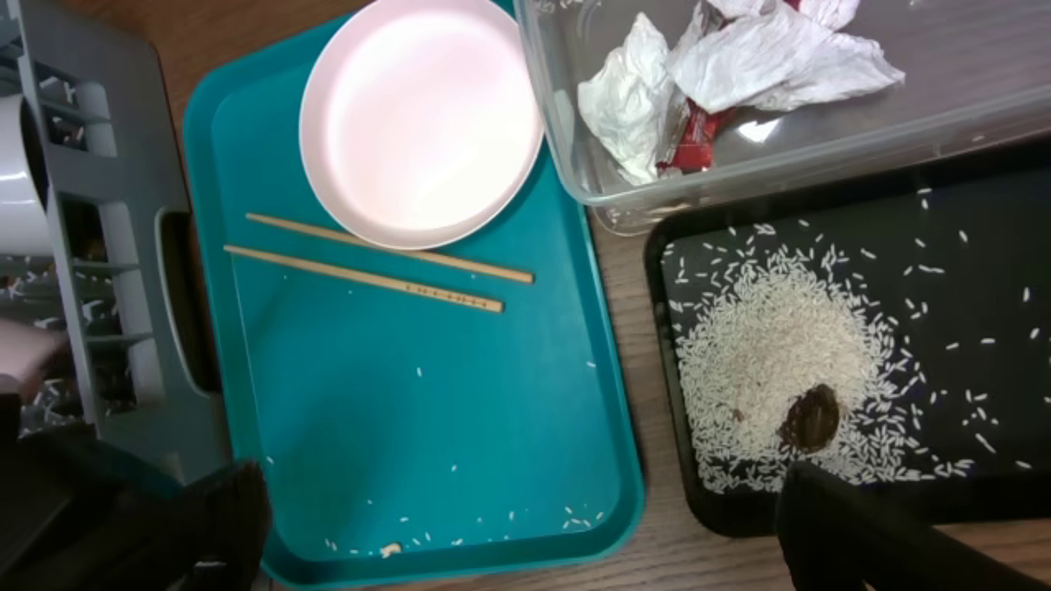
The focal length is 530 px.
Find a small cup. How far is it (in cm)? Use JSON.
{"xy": [27, 153], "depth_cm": 34.3}
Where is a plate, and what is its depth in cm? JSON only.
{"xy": [421, 130], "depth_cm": 39.2}
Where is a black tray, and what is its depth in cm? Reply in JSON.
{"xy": [991, 186], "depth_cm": 30.0}
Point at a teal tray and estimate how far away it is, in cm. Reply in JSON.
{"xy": [429, 411], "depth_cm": 38.6}
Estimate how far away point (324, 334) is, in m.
0.410
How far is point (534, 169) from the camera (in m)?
0.370
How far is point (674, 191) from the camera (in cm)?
27.2
